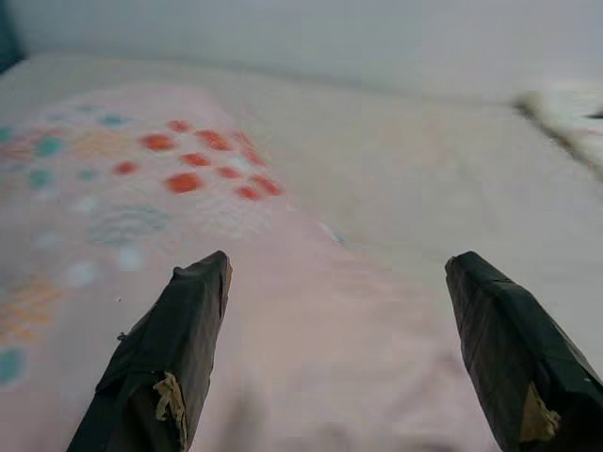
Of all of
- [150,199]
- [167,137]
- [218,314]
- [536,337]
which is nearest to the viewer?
[536,337]

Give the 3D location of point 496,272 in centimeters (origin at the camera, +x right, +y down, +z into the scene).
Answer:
(4.6, 1.3, 9.1)

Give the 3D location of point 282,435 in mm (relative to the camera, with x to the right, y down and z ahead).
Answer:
(-12, 128, 226)

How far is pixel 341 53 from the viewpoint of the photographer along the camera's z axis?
911 mm

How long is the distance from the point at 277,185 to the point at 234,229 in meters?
0.108

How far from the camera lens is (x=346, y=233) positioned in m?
0.579

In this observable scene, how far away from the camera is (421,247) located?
58.5cm

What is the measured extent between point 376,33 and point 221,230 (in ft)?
2.492

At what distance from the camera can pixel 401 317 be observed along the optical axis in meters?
0.307

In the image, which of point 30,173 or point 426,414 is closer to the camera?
point 426,414

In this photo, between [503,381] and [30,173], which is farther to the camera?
[30,173]

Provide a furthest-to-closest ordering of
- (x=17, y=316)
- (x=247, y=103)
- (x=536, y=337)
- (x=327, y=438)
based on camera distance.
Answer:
(x=247, y=103), (x=17, y=316), (x=327, y=438), (x=536, y=337)

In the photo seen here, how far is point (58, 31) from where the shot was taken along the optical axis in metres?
0.840

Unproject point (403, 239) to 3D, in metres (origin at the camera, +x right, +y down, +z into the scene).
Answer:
(0.157, 0.030, 0.591)

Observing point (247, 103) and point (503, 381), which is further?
point (247, 103)

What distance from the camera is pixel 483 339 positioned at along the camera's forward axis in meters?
0.084

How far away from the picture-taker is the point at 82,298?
10.62 inches

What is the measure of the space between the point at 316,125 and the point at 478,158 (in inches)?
14.06

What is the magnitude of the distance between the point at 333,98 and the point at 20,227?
705 millimetres

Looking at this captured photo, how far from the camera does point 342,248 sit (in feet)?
1.193

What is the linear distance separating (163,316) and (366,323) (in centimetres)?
23.6

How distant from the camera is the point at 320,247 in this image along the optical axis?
343 mm

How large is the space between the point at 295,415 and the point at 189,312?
188 millimetres
